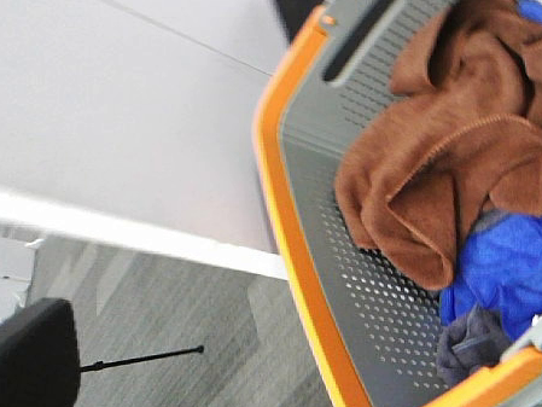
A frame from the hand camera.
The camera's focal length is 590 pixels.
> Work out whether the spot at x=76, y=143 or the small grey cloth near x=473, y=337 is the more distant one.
The spot at x=76, y=143
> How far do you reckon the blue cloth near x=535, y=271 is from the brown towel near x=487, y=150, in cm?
About 9.5cm
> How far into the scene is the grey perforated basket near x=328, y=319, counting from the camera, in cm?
About 43.7cm
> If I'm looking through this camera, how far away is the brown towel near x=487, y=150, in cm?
About 42.8cm
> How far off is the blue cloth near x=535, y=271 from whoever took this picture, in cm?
About 42.8cm
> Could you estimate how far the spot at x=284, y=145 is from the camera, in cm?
About 60.4cm
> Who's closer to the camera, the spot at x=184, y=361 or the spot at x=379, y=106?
The spot at x=379, y=106
